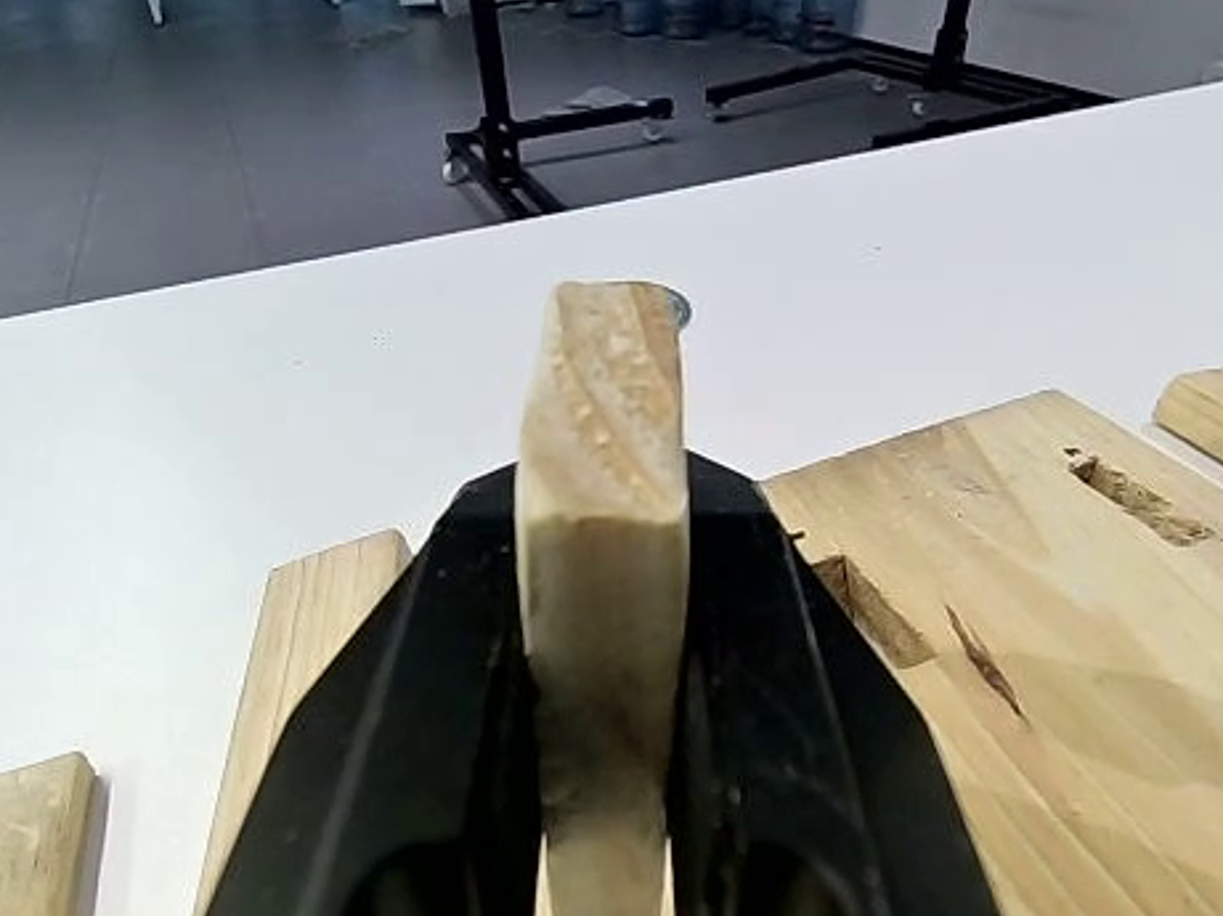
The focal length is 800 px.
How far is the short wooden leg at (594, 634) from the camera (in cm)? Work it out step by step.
Actual size ≈ 1.3 cm
Opposite edges: (521, 634), (683, 634)
Size in the image = 683 − 521 = 162 px
Depth = focal length × actual size ÷ size in the image = 800 × 1.3 ÷ 162 = 6.4 cm
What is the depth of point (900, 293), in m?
0.372
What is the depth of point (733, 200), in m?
0.473
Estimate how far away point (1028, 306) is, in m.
0.357
